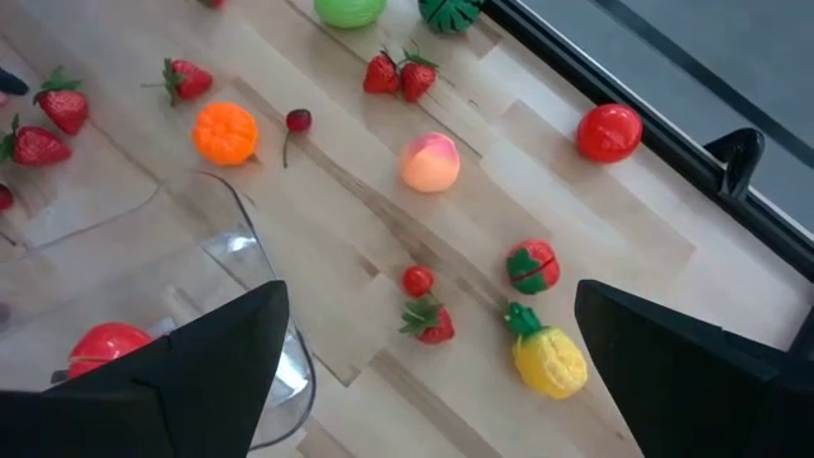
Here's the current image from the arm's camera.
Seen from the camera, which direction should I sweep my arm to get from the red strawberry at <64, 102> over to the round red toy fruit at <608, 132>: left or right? Right.
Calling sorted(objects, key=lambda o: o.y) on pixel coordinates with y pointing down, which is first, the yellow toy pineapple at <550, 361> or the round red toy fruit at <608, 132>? The round red toy fruit.
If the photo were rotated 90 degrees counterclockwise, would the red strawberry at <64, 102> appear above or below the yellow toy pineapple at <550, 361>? Below.
